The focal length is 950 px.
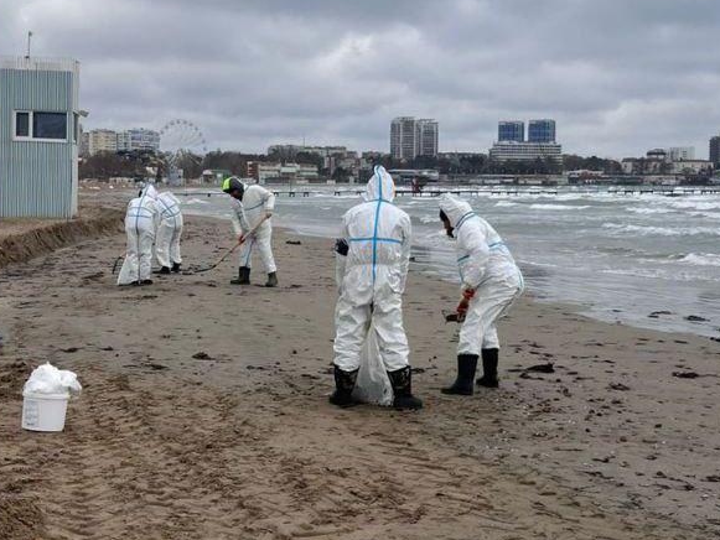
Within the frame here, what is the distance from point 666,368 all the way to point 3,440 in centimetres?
717

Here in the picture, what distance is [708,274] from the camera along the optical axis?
2293cm

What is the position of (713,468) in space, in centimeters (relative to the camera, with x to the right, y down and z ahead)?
(245, 138, 685)

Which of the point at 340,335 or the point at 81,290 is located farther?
the point at 81,290

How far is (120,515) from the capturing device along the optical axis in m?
5.27

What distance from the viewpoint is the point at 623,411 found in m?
8.55

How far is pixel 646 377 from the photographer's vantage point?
10.2 meters

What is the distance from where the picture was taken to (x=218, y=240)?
29.5 m

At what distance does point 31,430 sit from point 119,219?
30771mm

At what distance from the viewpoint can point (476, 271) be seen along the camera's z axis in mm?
9039

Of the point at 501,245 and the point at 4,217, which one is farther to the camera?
the point at 4,217

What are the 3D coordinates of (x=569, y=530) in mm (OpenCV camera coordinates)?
(1164, 1455, 5448)

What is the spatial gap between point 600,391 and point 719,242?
2703cm

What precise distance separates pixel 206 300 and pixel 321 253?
12.1 metres

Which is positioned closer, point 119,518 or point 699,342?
point 119,518

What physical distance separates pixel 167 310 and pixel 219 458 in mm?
7214

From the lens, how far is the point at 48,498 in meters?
5.42

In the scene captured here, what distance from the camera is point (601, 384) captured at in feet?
31.8

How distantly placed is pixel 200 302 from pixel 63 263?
7.38 metres

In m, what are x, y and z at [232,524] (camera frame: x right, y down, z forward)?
(-0.70, 1.40, 5.24)

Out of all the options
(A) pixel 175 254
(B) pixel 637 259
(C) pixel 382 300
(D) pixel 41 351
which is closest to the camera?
(C) pixel 382 300

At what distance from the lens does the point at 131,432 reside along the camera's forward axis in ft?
23.0

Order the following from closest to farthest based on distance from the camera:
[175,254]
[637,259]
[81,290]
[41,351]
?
[41,351] < [81,290] < [175,254] < [637,259]
